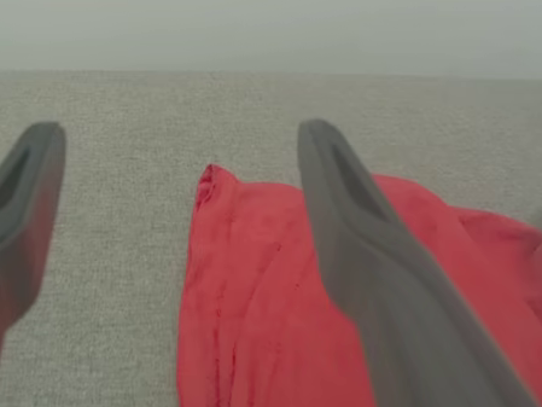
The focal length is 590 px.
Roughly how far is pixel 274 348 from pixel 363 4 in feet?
1.60

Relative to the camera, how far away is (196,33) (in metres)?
0.62

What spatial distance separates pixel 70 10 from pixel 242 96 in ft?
0.90

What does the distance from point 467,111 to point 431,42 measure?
27.7 cm

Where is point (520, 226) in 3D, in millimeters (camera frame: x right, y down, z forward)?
(122, 10, 311)

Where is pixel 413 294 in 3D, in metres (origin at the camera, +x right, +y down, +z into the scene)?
(0.017, 0.010, 0.076)

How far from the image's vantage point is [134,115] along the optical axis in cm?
37.1

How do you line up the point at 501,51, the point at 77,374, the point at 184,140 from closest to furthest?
the point at 77,374, the point at 184,140, the point at 501,51

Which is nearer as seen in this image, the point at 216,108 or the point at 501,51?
the point at 216,108

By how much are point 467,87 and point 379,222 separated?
42.1 cm

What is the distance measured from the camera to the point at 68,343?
0.24 metres

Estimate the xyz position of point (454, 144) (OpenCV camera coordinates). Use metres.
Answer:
(0.116, -0.039, 0.393)

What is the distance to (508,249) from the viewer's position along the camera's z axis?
0.992 feet

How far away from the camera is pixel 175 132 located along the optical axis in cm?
36.2

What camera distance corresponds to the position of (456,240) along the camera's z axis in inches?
10.87

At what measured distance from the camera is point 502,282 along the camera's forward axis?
0.26 meters

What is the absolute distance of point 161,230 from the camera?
0.956 feet

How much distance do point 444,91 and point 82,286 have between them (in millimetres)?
321

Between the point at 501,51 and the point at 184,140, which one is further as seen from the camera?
the point at 501,51

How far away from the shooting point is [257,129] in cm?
37.7

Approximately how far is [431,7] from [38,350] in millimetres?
569

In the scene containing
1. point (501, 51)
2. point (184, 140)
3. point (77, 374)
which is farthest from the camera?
point (501, 51)
